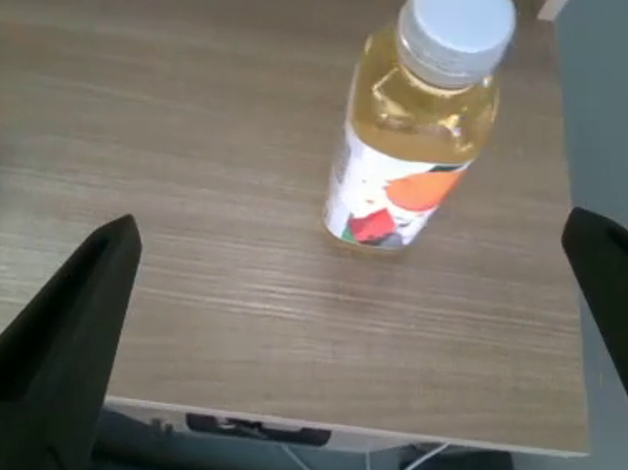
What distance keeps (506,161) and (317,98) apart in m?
0.143

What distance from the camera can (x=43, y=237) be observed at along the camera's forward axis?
0.332m

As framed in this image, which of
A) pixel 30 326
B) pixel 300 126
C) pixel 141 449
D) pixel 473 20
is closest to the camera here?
pixel 30 326

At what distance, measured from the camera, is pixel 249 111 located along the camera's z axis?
0.384 metres

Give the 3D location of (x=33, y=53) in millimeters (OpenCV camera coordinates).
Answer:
(-200, -130, 387)

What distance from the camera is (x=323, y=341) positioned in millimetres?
324

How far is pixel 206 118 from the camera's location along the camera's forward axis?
0.379 metres

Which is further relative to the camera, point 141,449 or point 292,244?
point 141,449

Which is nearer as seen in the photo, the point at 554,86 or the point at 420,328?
the point at 420,328

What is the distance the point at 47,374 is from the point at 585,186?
4.337 feet

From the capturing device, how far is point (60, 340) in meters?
0.083

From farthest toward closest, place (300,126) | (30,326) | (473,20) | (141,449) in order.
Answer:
(141,449), (300,126), (473,20), (30,326)

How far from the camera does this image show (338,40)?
41.8cm

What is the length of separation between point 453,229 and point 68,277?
0.992 feet

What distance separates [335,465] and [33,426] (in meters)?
0.984

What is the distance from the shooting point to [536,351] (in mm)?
336

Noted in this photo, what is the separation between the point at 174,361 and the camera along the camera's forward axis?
0.311 meters

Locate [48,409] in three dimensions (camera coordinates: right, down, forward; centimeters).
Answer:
(-3.8, 2.5, 7.5)

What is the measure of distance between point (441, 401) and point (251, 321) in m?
0.123

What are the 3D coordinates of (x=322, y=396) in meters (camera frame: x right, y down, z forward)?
(0.005, 0.094, 0.312)

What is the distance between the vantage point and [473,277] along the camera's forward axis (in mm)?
352

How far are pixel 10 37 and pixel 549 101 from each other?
1.314ft

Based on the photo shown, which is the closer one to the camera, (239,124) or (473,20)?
(473,20)
